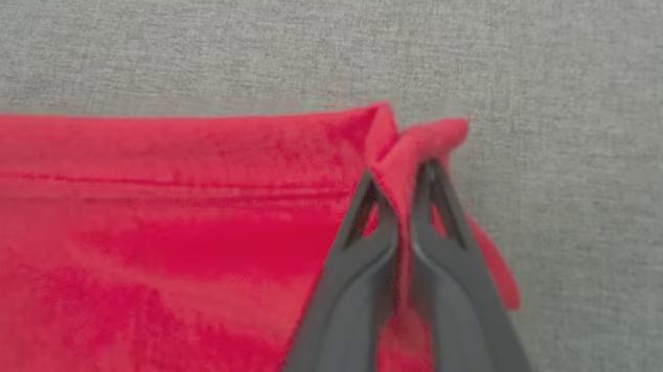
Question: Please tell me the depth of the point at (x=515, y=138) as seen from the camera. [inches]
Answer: 6.6 in.

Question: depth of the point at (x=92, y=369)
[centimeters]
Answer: 18.0 cm.

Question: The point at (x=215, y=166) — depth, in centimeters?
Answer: 18.2 cm.

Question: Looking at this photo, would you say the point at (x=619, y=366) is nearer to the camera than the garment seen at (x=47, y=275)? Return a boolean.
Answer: True

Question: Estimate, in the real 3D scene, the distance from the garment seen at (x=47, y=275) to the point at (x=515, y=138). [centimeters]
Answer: 16.7 cm.

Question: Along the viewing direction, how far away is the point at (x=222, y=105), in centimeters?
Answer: 19.0 cm.

